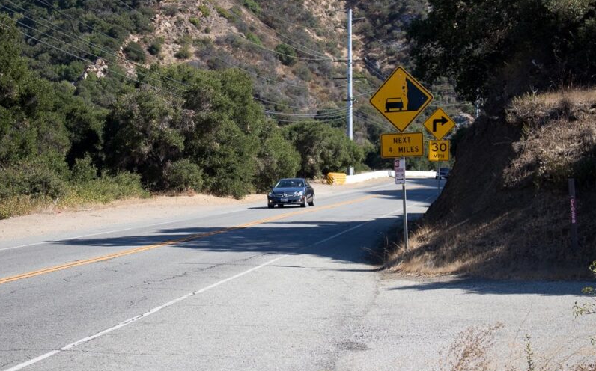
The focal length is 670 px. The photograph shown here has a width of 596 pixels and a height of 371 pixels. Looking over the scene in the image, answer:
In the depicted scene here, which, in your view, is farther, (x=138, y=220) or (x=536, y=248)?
(x=138, y=220)

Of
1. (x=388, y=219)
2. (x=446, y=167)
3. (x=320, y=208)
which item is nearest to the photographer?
(x=388, y=219)

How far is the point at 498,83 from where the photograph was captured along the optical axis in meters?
18.6

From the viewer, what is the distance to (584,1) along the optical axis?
52.7ft

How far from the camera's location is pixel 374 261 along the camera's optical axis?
15.7 m

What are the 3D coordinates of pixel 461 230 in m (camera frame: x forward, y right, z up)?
(14.32, 3.50, -0.97)

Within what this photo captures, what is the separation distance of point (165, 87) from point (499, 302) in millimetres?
37142

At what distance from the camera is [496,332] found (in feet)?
25.6

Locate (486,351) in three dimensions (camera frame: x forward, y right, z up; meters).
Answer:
(6.95, 1.96, -1.73)

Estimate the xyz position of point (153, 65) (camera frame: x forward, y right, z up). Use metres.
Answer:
(47.05, -10.20, 8.46)

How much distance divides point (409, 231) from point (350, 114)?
171 feet

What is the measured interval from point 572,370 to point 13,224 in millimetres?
23060

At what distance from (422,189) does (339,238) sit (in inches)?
1510

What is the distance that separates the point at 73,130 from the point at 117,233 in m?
20.9

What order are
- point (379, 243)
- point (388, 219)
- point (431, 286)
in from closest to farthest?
point (431, 286), point (379, 243), point (388, 219)

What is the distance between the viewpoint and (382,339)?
7967 millimetres

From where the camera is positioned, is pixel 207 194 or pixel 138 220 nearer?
pixel 138 220

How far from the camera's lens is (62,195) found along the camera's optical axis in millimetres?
31480

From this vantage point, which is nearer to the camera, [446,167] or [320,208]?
[320,208]

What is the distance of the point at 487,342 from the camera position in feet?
24.0

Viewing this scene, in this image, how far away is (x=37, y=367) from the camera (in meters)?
6.94

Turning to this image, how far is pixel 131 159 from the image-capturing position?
42.0 meters

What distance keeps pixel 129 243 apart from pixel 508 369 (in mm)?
14512
